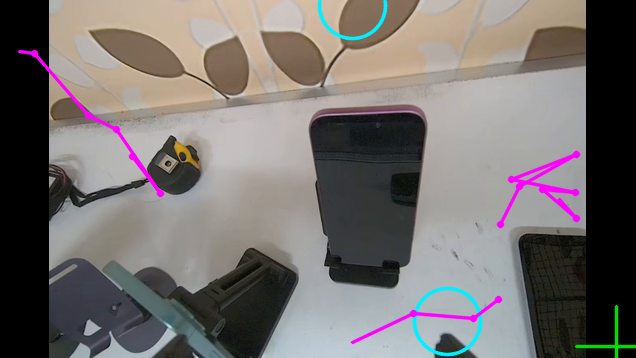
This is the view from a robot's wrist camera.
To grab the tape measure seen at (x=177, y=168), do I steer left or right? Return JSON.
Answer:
{"value": "left"}
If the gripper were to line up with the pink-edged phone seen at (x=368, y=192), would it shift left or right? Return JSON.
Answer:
{"value": "right"}
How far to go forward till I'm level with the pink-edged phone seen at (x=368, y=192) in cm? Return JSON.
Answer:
{"value_cm": 11.7}
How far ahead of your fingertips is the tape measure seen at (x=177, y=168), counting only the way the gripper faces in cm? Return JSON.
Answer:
{"value_cm": 27.1}
